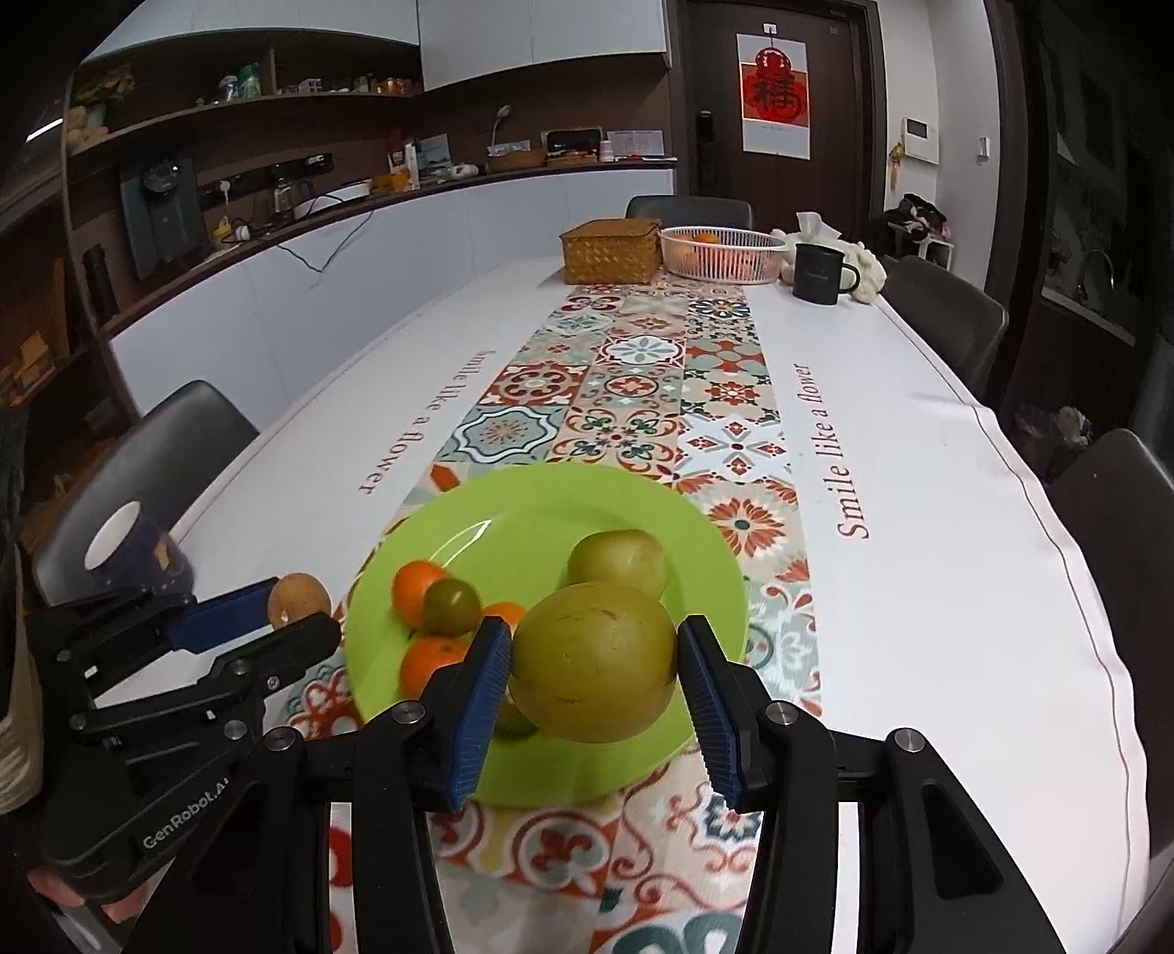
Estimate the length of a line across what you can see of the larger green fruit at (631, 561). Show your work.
True size ≈ 4.8 cm
Opposite edges: (571, 552), (668, 568)
Size in pixels = √((668 − 571)² + (568 − 552)²) = 98 px
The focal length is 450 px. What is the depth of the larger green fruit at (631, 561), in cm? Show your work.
Depth = focal length × true size ÷ size in pixels = 450 × 4.8 ÷ 98 = 22.0 cm
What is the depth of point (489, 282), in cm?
84.3
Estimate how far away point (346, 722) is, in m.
0.198
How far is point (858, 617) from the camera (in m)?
0.226
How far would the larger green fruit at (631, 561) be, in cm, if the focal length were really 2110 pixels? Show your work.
Depth = focal length × true size ÷ size in pixels = 2110 × 4.8 ÷ 98 = 103.3 cm
